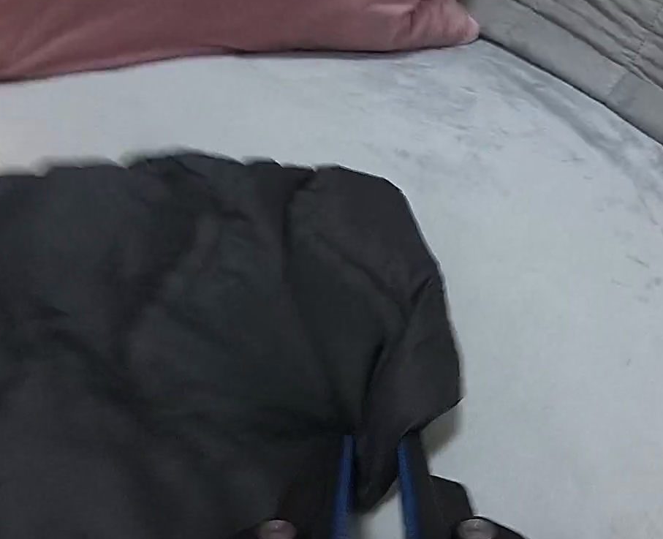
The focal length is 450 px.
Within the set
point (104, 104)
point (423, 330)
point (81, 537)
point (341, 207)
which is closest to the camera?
point (81, 537)

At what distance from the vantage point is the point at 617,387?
18.4cm

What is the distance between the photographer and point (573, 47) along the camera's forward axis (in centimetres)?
40.8

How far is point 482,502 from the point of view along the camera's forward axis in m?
0.14

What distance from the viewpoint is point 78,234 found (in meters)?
0.17

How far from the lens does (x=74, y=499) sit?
10.0cm

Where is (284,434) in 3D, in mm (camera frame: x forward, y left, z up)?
(134, 15, -51)

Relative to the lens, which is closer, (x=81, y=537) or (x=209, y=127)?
(x=81, y=537)

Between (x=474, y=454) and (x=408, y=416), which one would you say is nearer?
(x=408, y=416)

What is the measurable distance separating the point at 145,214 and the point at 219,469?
111 mm

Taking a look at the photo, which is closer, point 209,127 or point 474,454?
point 474,454

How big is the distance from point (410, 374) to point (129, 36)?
0.31 metres

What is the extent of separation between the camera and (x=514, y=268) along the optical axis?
22.6 cm

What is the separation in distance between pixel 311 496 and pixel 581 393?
0.15 meters

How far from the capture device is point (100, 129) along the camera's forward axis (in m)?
0.23

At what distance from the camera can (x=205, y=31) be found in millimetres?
301

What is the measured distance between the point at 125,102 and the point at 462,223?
22.3 centimetres

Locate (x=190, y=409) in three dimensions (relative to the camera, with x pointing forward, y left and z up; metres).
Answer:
(0.132, 0.045, -0.043)

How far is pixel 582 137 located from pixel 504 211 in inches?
7.79

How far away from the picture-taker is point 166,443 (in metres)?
0.12

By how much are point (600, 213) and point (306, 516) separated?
1.023 feet

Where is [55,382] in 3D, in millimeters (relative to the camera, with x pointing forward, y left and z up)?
(125, 92, -34)

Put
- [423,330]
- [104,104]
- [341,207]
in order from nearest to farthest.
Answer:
[423,330]
[341,207]
[104,104]
